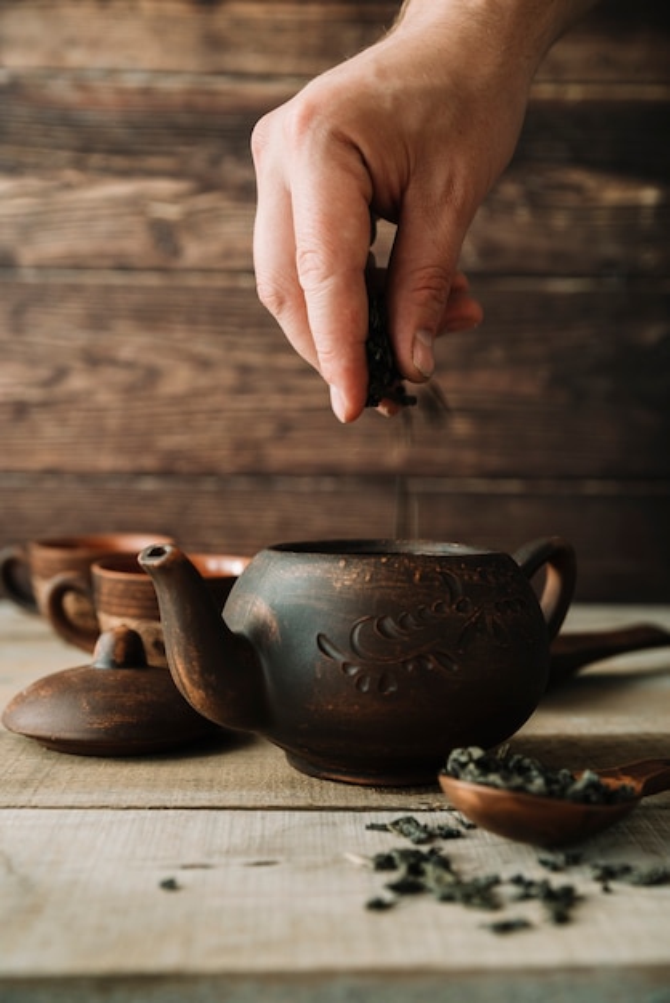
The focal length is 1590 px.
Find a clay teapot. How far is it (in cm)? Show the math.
Position in the image: (367, 648)
Opposite edges: (169, 651), (547, 644)
Span in the image = sqrt((547 - 169)^2 + (651 - 644)^2) = 378 px
Actual span ≈ 14.1 cm
Distance from the camera = focal length * actual span / span in the image = 1590 * 14.1 / 378 = 59.3 cm
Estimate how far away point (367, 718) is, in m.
0.581
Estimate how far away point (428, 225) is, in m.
0.696
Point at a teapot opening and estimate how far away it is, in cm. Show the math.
Position in the image: (380, 548)
Opposite edges: (270, 547), (494, 551)
Span in the image = sqrt((494 - 270)^2 + (551 - 547)^2) = 224 px
Actual span ≈ 9.4 cm
Distance from the camera = focal length * actual span / span in the image = 1590 * 9.4 / 224 = 66.7 cm
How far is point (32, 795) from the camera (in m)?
0.601
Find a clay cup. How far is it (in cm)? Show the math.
Position in the image: (129, 600)
Opposite edges: (47, 614), (246, 566)
Span in the image = sqrt((246 - 47)^2 + (614 - 566)^2) = 205 px
Actual span ≈ 9.9 cm
Distance from the camera = focal length * actual span / span in the image = 1590 * 9.9 / 205 = 76.8 cm
